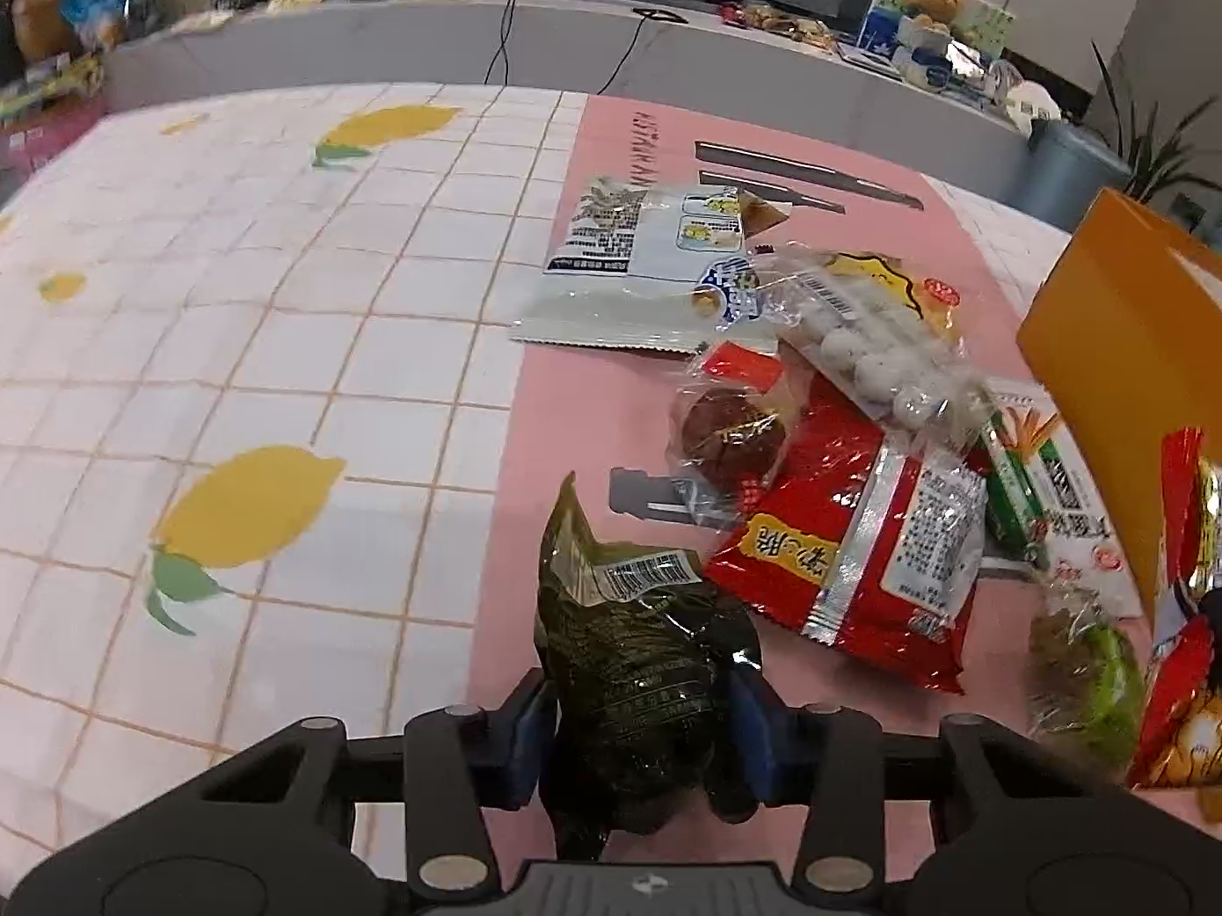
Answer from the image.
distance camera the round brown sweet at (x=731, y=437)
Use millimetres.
203 mm
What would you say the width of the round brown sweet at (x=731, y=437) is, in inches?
1.3 in
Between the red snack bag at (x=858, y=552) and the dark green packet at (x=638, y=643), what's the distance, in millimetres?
91 mm
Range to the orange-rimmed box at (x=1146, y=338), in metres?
0.225 m
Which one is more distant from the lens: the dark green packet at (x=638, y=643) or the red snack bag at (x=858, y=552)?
the red snack bag
